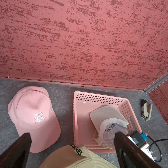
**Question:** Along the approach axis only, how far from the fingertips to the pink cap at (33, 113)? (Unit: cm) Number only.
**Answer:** 21.3

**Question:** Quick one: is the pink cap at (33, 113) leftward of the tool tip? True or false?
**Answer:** true

